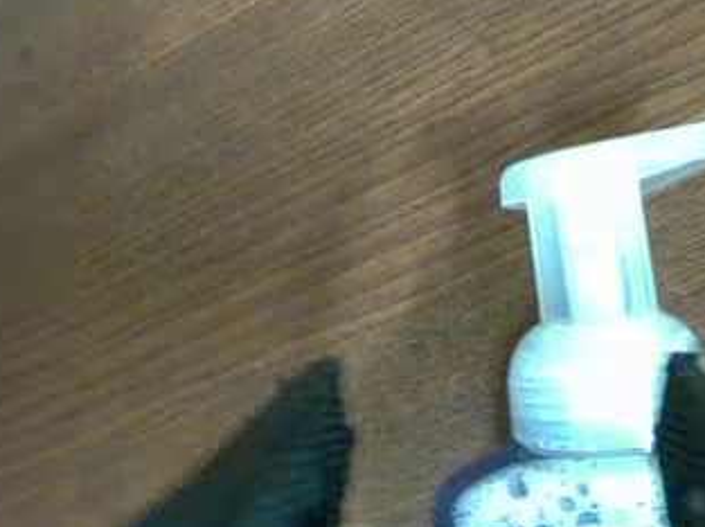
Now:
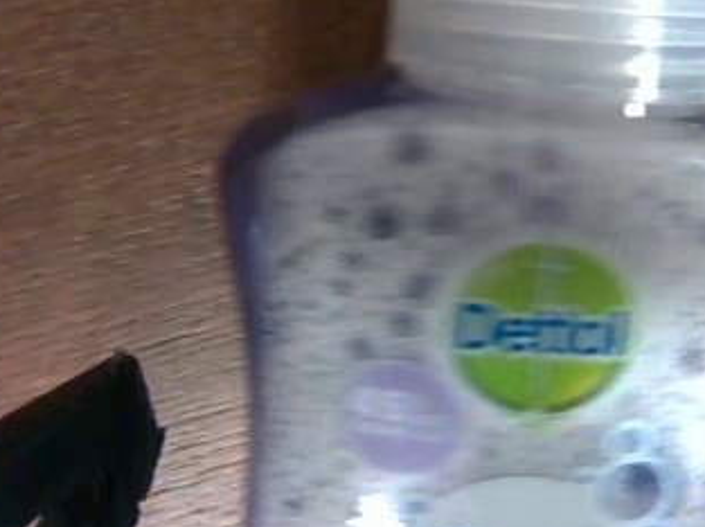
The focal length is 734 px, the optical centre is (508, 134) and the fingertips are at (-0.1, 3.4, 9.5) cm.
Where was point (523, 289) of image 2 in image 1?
out of view
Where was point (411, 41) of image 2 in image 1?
[518, 427]
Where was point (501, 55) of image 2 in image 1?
[557, 430]
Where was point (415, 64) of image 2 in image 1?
[521, 439]
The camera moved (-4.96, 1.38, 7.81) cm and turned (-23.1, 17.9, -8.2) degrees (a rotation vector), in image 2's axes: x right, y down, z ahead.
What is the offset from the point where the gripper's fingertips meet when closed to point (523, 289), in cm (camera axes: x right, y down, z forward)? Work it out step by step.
In image 1: out of view, so can't triangulate
Estimated depth ≈ 8.7 cm
Right of the camera = (x - centre x) × depth / focal length = (523 - 508) × 8.7 / 734 = 0.2 cm
Down from the camera = (y - centre y) × depth / focal length = (289 - 134) × 8.7 / 734 = 1.8 cm
From the fingertips = (right, down, depth) - fingertips = (0.2, 1.8, 8.7) - (-0.1, 3.4, 9.5) = (0.3, -1.6, -0.8) cm
Between the fingers? maybe
